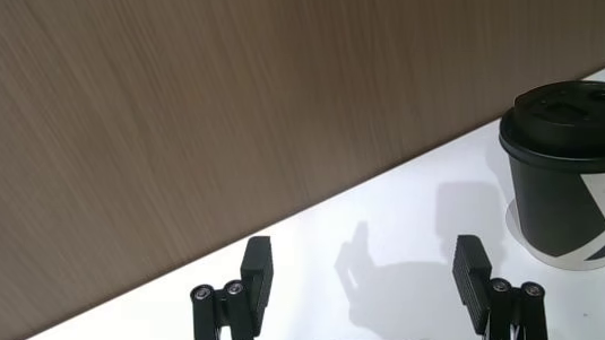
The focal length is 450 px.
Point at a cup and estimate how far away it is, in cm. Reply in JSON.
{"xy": [580, 182], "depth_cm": 23.8}
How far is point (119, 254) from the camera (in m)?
0.358
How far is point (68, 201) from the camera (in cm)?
32.5
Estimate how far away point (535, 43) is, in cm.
46.9
